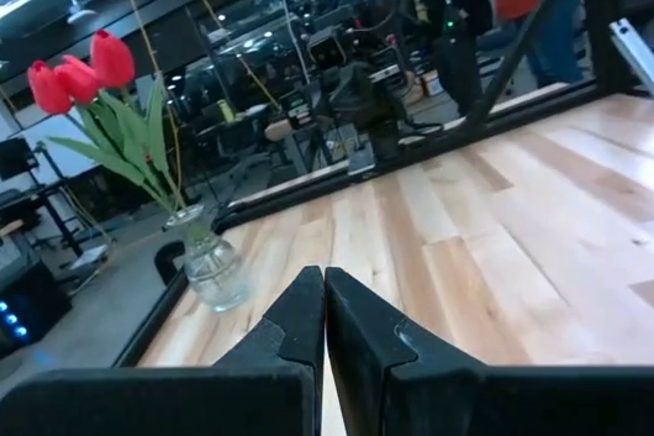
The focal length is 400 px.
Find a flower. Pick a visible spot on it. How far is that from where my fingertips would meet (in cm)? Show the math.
Where the fingertips would meet: pixel (322, 287), depth ~ 11.0 cm
Flower: pixel (112, 58), depth ~ 37.8 cm
Ahead = object depth - fingertip depth = 37.8 - 11.0 = 26.8 cm
Right of the fingertips ~ -17.5 cm
Down from the fingertips ~ -17.0 cm
Distance = sqrt(ahead**2 + right**2 + down**2) = sqrt(26.8**2 + (-17.5)**2 + (-17.0)**2) = 36.2 cm
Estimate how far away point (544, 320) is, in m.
0.30
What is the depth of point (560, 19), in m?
2.09
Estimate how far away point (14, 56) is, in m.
4.83
